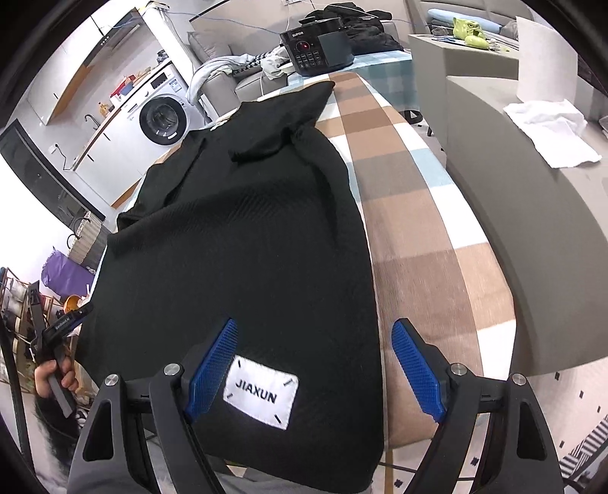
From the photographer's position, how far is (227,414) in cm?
13.5

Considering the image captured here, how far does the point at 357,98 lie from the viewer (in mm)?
327

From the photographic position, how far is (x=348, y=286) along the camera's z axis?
0.159 m

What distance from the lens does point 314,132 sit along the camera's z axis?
0.273 metres

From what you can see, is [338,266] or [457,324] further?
[338,266]

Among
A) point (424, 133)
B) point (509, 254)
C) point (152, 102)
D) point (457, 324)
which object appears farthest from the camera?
point (152, 102)

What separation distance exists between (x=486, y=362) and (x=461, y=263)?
7.4 centimetres

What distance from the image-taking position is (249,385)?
0.471ft

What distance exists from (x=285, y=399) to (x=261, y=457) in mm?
50

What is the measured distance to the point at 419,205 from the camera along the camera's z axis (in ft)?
0.598

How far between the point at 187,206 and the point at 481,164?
380mm

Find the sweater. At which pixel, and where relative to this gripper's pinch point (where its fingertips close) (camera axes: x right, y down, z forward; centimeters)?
(258, 243), offset (-5.1, -5.4, 7.8)

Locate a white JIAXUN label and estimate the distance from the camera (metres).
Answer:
(261, 393), 0.138 metres

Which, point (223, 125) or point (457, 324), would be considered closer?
point (457, 324)

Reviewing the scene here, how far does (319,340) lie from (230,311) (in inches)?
3.24

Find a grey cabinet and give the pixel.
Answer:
(532, 213)

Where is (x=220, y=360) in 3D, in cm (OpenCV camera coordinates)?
(-4.0, 4.2, 8.8)

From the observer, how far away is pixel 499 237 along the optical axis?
231 mm

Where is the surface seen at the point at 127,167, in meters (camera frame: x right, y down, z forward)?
(-2.121, -1.088, 1.827)

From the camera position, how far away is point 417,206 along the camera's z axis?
182mm
